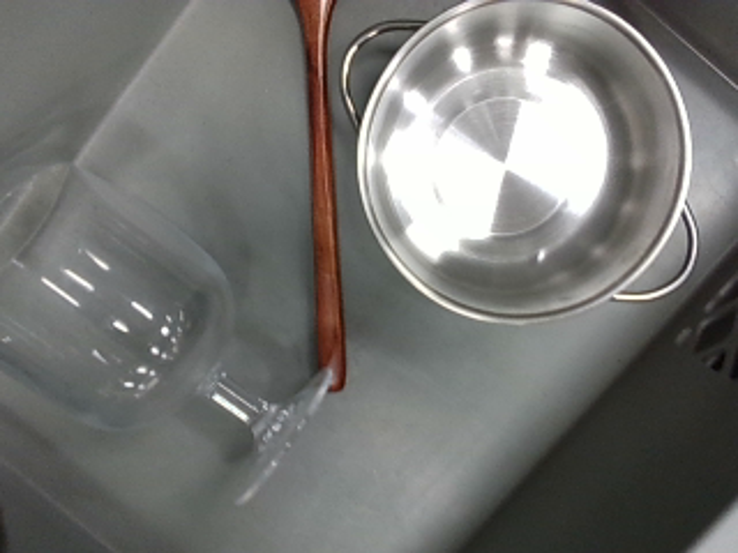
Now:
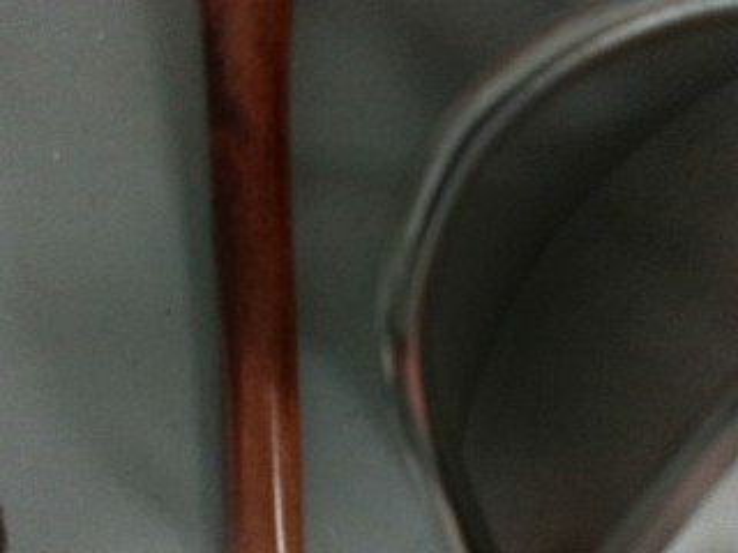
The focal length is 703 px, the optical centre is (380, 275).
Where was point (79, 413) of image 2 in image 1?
[269, 170]
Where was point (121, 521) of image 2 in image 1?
[280, 207]
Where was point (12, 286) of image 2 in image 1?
[252, 130]
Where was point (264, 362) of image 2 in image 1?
[322, 143]
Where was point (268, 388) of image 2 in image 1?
[324, 150]
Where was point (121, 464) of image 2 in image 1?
[280, 187]
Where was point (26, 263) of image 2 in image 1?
[257, 123]
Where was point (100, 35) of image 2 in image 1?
[280, 59]
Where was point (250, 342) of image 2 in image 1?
[318, 136]
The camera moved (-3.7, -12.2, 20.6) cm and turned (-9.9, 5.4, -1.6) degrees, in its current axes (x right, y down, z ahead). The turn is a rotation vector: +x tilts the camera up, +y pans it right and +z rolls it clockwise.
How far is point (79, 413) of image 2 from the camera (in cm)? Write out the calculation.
Same point in image 1: (269, 170)
Lens distortion: small
With the camera's turn undone = (269, 170) rotated by (9.9, -5.4, 1.6) degrees = (198, 33)
Disparity in y = 33 - 413 = -380 px
Pixels from centre = 33 - 275 = -242 px
Depth = (focal length · move down - pixels from centre · move ahead) / disparity = (703 · (-12.2) - (-242) · 20.6) / (-380) = (-8576.6 - (-4985.2)) / (-380) = -3591.4 / (-380) = 9.5 cm
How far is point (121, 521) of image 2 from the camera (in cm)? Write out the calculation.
Same point in image 1: (280, 207)
Lens distortion: small
With the camera's turn undone = (280, 207) rotated by (9.9, -5.4, 1.6) degrees = (210, 75)
Disparity in y = 75 - 521 = -446 px
Pixels from centre = 75 - 275 = -200 px
Depth = (focal length · move down - pixels from centre · move ahead) / disparity = (703 · (-12.2) - (-200) · 20.6) / (-446) = (-8576.6 - (-4120)) / (-446) = -4456.6 / (-446) = 10.0 cm
